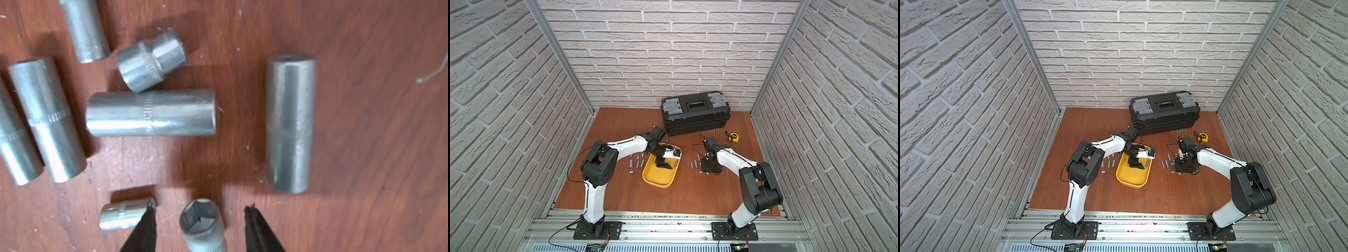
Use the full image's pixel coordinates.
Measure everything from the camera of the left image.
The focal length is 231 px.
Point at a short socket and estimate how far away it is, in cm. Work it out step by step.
Position in the image: (203, 238)
Endpoints: (185, 241), (224, 227)
Apparent size = sqrt((224 - 185)^2 + (241 - 227)^2) = 41 px
True size: about 1.7 cm
Distance = focal length * true size / apparent size = 231 * 1.7 / 41 = 9.6 cm
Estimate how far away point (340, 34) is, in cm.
8.3
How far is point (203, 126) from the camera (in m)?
0.08
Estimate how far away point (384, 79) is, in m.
0.09
